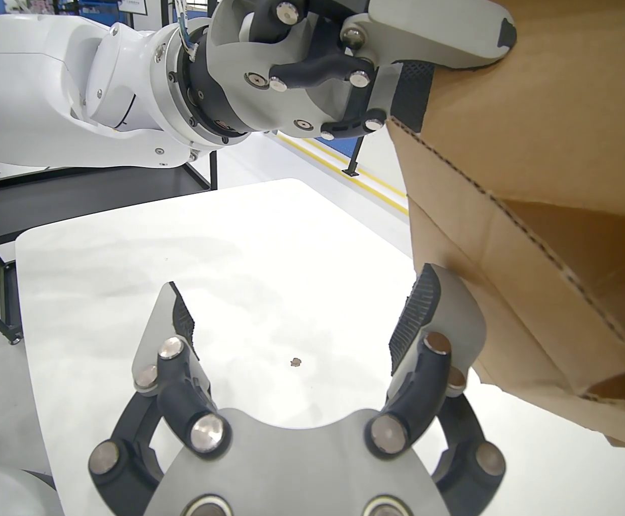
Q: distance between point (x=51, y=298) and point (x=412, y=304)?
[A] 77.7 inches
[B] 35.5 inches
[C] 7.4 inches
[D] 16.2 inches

[D]

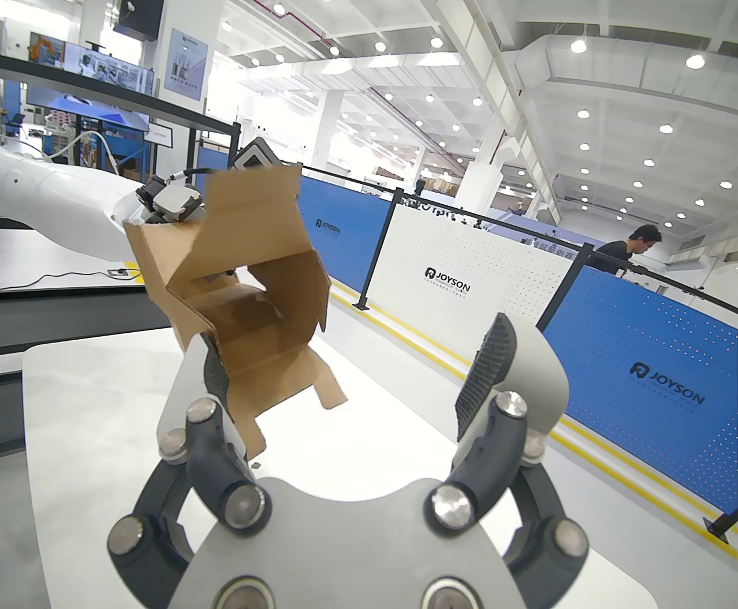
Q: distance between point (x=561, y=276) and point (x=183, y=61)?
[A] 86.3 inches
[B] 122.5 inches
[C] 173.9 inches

[C]

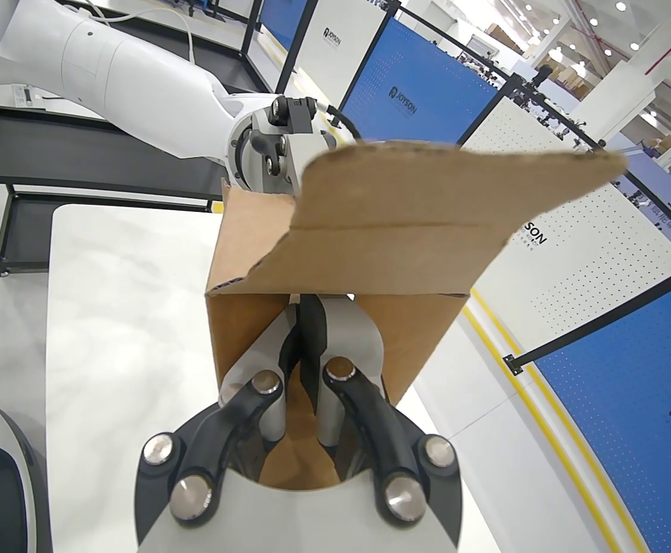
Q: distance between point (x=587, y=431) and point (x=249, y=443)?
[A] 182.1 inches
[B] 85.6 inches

[B]

